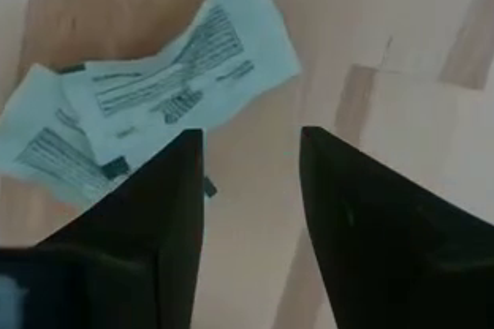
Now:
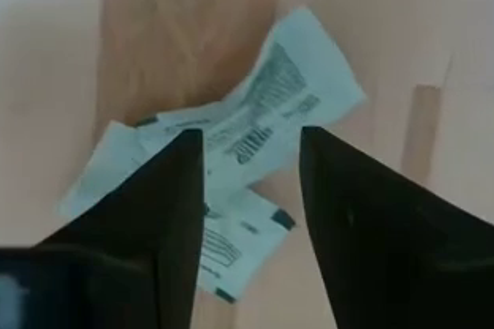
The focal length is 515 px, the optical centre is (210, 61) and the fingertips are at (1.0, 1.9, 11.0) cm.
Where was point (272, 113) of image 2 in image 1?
[205, 75]
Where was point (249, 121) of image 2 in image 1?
[180, 80]
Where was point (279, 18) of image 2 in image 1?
out of view
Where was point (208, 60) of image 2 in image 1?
[143, 12]
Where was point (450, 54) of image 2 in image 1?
[388, 38]
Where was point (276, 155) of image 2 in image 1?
[205, 119]
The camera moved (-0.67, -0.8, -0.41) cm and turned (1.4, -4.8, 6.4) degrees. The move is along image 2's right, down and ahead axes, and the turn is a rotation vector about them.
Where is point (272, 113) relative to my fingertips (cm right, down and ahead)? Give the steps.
Match in image 1: (205, 75)
Lens distortion: small
Without the rotation = (205, 75) rotated by (-1.4, 4.8, -6.4) degrees = (250, 86)
Parallax in y = 86 − 113 = -27 px
Pixels from centre = 86 − 61 = 25 px
Depth = (focal length × move down − pixels from centre × move ahead) / parallax = (515 × (-0.8) − 25 × (-0.41)) / (-27) = (-412 − (-10.25)) / (-27) = -401.75 / (-27) = 14.9 cm
Right of the camera = (x − centre x) × depth / focal length = (272 − 210) × 14.9 / 515 = 1.8 cm
Down from the camera = (y − centre y) × depth / focal length = (113 − 61) × 14.9 / 515 = 1.5 cm
Offset = (right, down, depth) − fingertips = (1.8, 1.5, 14.9) − (1.0, 1.9, 11.0) = (0.8, -0.4, 3.9) cm
Between the fingers? no
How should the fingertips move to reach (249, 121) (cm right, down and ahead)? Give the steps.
Match in image 1: (180, 80)
Lens distortion: small
Without the rotation = (180, 80) rotated by (-1.4, 4.8, -6.4) degrees = (226, 93)
Parallax in y = 93 − 121 = -28 px
Pixels from centre = 93 − 61 = 32 px
Depth = (focal length × move down − pixels from centre × move ahead) / parallax = (515 × (-0.8) − 32 × (-0.41)) / (-28) = (-412 − (-13.12)) / (-28) = -398.88 / (-28) = 14.2 cm
Right of the camera = (x − centre x) × depth / focal length = (249 − 210) × 14.2 / 515 = 1.1 cm
Down from the camera = (y − centre y) × depth / focal length = (121 − 61) × 14.2 / 515 = 1.7 cm
Offset = (right, down, depth) − fingertips = (1.1, 1.7, 14.2) − (1.0, 1.9, 11.0) = (0.1, -0.2, 3.2) cm
Between the fingers? no
